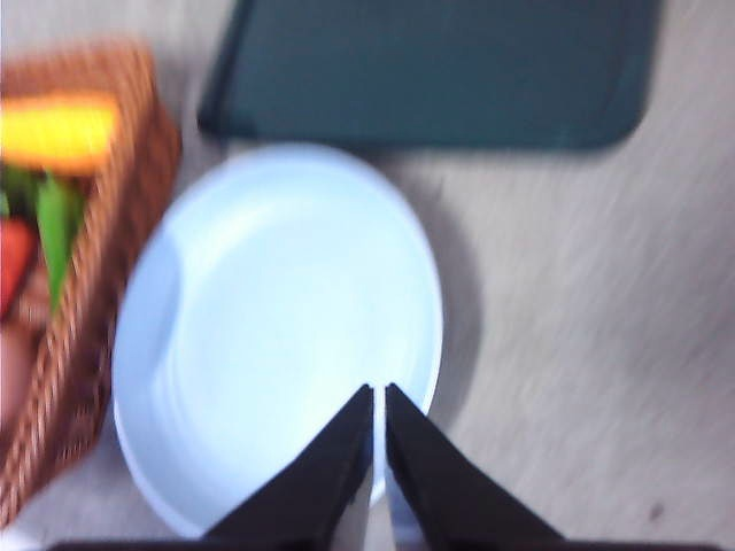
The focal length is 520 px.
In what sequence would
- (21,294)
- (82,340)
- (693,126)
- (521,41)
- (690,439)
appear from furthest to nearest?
(21,294) → (82,340) → (521,41) → (693,126) → (690,439)

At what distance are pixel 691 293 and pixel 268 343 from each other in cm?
20.2

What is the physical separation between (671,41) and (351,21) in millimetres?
174

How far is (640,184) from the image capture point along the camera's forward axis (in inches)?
8.68

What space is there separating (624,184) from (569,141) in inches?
1.18

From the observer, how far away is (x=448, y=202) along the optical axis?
0.258 metres

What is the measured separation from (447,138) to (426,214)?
1.54 inches

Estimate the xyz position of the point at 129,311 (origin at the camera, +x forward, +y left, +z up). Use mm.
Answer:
(302, 144, -22)

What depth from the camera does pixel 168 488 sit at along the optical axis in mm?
263

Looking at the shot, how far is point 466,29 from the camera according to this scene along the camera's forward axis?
27.4 cm

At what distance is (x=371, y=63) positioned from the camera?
297 mm

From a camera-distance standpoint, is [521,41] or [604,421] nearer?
[604,421]

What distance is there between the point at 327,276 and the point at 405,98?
0.105 metres

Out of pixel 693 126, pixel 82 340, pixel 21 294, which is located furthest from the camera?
pixel 21 294

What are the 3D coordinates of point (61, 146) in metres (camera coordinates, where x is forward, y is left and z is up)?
(0.344, 0.208, 0.084)

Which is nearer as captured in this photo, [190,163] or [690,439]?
[690,439]

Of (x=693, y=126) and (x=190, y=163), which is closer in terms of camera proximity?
(x=693, y=126)

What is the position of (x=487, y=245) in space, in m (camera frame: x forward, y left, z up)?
(0.244, -0.052, 0.014)

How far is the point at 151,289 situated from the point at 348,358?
0.133 metres

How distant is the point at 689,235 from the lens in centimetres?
20.7

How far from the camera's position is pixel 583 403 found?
0.687 feet

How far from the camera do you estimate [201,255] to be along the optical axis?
0.317m

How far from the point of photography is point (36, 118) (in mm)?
343
